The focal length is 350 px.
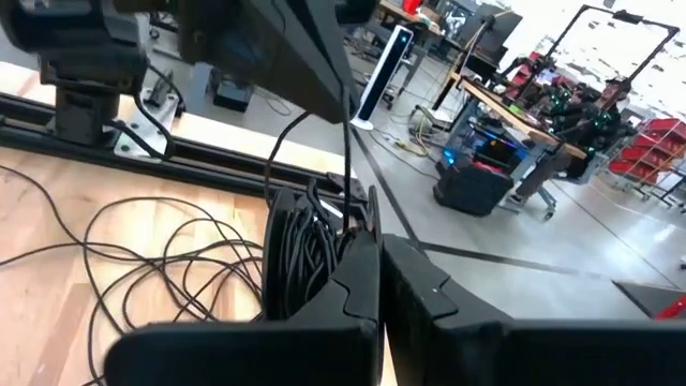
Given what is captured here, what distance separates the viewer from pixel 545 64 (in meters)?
3.194

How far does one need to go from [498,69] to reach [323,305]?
398.3cm

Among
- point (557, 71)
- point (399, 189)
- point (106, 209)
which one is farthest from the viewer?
point (557, 71)

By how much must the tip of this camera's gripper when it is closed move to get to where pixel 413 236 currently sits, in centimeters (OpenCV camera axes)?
(43.0, 26.4, 203.2)

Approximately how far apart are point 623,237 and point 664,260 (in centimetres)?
49.5

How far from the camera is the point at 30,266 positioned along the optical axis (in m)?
0.276

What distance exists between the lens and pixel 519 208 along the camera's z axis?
10.673ft

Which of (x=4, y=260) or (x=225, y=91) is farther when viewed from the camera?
(x=225, y=91)

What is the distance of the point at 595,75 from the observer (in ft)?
10.341

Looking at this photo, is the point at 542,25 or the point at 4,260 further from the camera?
the point at 542,25

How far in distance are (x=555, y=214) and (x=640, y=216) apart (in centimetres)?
258.5

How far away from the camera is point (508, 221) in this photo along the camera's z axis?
301.8 centimetres

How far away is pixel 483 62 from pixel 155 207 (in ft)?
12.140

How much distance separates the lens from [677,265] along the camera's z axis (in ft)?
13.062

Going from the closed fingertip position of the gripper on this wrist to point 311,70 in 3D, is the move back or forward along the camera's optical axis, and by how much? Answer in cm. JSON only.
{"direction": "forward", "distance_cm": 2.3}

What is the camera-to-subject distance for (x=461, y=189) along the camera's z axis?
8.690ft

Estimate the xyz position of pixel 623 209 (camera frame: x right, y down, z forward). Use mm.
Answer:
(4113, 276, 4998)

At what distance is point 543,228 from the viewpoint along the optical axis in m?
3.213

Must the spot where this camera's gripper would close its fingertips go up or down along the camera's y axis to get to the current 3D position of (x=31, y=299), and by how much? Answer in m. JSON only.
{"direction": "down", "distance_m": 0.064}

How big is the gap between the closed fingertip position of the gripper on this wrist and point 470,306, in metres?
0.049

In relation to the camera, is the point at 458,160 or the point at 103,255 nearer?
the point at 103,255

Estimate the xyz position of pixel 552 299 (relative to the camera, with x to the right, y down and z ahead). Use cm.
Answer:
(138.2, 71.4, 224.8)

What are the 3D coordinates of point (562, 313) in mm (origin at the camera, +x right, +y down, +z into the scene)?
(1394, 777, 2167)

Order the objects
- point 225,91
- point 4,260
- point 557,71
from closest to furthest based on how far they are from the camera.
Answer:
point 4,260 < point 225,91 < point 557,71

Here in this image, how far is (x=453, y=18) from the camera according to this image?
4274 mm

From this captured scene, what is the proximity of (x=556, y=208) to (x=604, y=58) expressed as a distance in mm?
1598

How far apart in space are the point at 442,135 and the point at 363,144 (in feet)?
3.838
